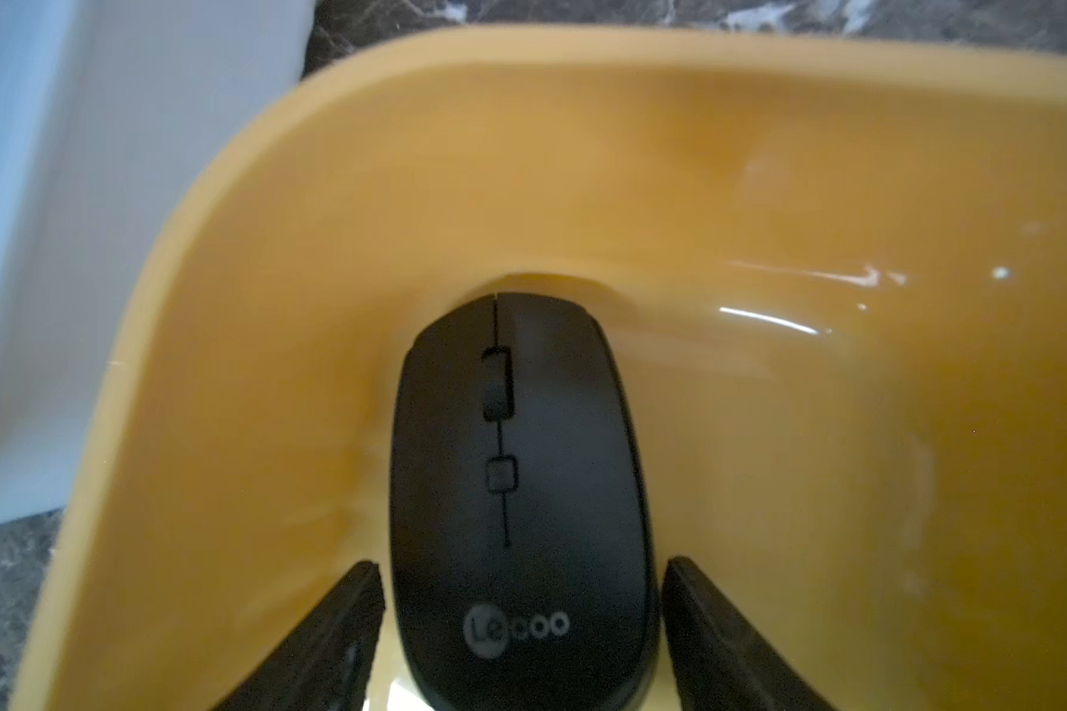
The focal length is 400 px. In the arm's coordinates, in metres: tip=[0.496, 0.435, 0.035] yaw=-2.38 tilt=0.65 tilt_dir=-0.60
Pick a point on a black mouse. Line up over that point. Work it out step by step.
Black mouse: at (517, 481)
Where the gripper would land: (524, 581)
Gap right in the image ≈ 0.002 m
Gap up in the image ≈ 0.024 m
Image right, in the arm's axes = (cos(yaw), sin(yaw)) = (cos(-2.38), sin(-2.38)) = (-0.724, -0.690)
Image up, in the arm's axes = (-sin(yaw), cos(yaw)) = (0.690, -0.724)
Move = gap right × image right + gap up × image up = 0.002 × (-0.724, -0.690) + 0.024 × (0.690, -0.724) = (0.015, -0.019) m
New position = tip + move = (0.496, 0.435) + (0.015, -0.019) = (0.511, 0.416) m
Distance to move = √(0.015² + (-0.019)²) = 0.024 m
Lined up before moving (within 0.02 m)? 0.024 ≥ 0.02, so no
